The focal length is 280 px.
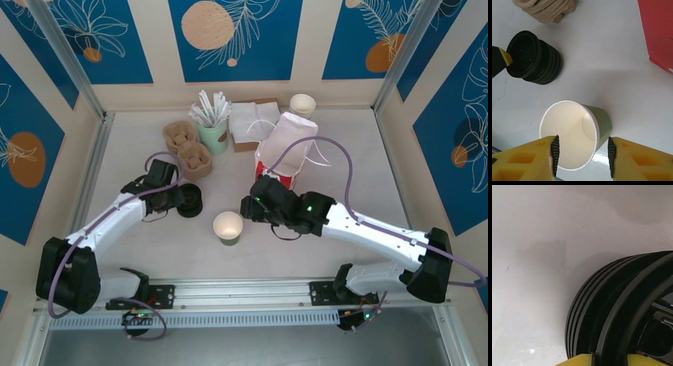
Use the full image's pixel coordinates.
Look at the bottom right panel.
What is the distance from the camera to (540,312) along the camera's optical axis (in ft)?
0.550

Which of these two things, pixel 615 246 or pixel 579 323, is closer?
pixel 579 323

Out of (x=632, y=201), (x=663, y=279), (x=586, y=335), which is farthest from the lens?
(x=632, y=201)

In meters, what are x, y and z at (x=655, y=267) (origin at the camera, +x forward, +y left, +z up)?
(0.085, -0.023, 0.002)

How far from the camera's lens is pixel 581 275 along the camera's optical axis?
6.68 inches

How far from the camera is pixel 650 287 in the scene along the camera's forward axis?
85 mm

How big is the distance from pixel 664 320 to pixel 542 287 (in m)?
0.080

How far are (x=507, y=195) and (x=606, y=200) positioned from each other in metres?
0.059

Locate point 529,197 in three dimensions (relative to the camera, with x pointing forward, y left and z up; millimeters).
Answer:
(162, 30, 46)

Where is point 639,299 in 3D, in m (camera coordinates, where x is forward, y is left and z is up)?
(0.084, -0.018, -0.008)

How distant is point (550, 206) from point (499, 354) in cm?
9.2

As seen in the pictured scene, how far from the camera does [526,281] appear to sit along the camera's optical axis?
0.542 feet

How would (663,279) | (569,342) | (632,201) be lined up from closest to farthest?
(663,279), (569,342), (632,201)

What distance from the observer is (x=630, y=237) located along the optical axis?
0.565 ft

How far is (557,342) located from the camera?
17.0 cm

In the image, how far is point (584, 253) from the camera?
169mm

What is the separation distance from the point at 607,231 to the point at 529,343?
0.270 feet

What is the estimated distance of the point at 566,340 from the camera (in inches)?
6.36

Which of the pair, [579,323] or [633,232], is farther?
[633,232]

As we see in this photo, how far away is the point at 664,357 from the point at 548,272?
0.274 ft

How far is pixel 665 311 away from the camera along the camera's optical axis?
0.113 meters

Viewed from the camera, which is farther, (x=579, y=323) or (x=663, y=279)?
(x=579, y=323)

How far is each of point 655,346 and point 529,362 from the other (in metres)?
0.085
